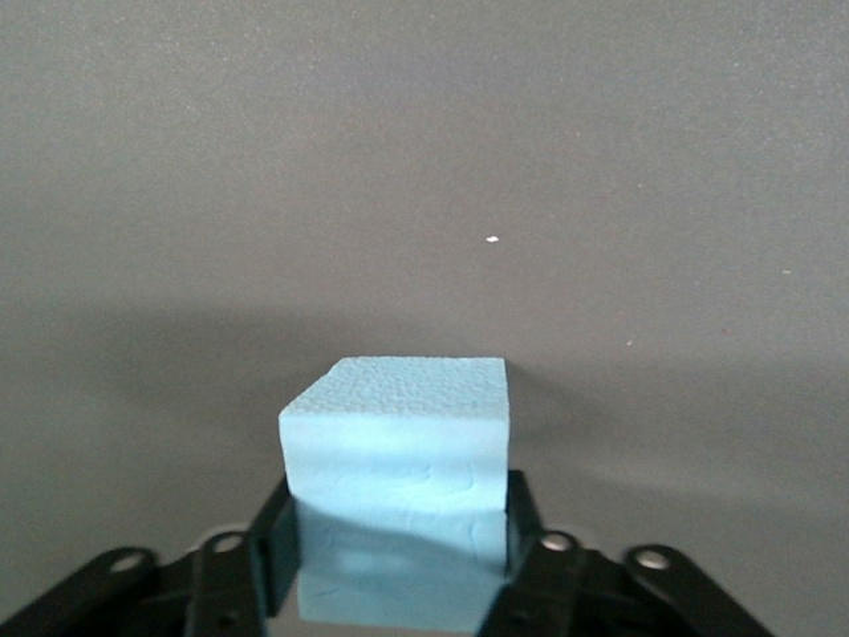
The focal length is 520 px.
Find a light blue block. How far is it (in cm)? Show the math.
Pixel: (395, 441)
Endpoints: (292, 491), (504, 494)
Apparent span = √((504 − 292)² + (494 − 491)²) = 212 px
Actual span ≈ 5.7 cm
Distance from the camera = focal length × actual span ÷ apparent span = 520 × 5.7 ÷ 212 = 14.0 cm
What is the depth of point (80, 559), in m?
0.221
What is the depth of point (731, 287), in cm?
17.1
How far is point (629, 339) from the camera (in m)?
0.178
